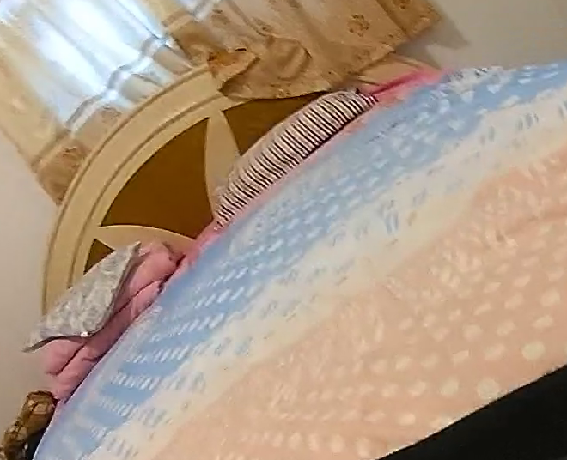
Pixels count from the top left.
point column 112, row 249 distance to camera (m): 2.1
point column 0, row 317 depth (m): 2.2
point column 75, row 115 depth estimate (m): 2.0
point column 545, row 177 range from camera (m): 0.4
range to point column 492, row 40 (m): 1.9
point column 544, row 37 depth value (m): 1.9
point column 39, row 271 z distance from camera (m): 2.1
